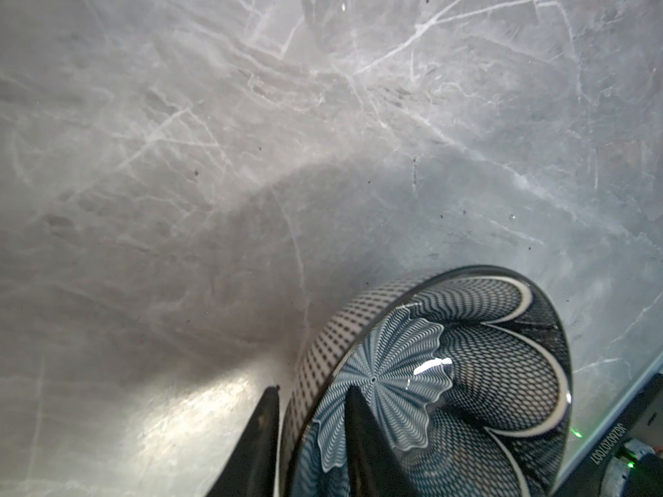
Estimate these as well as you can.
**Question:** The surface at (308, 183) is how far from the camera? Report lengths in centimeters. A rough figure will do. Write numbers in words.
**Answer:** twelve centimetres

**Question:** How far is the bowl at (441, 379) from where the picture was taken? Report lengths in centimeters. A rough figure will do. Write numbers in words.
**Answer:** thirteen centimetres

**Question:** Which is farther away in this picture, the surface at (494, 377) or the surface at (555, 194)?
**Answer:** the surface at (555, 194)

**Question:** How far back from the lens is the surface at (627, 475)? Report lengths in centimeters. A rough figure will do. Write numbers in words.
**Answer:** twenty-three centimetres

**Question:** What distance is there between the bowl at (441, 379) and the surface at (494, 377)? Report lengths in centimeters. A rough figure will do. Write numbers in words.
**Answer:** two centimetres

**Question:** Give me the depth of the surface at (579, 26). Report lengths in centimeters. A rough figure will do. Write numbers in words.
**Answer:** nineteen centimetres

